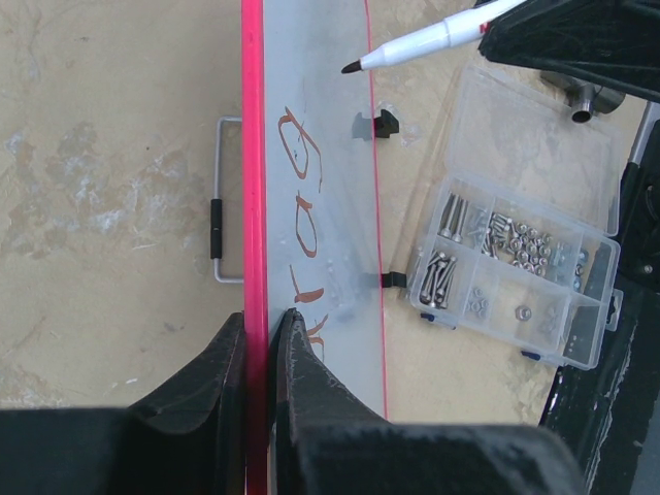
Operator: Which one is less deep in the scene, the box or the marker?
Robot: The marker
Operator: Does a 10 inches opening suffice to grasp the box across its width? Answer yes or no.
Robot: Yes
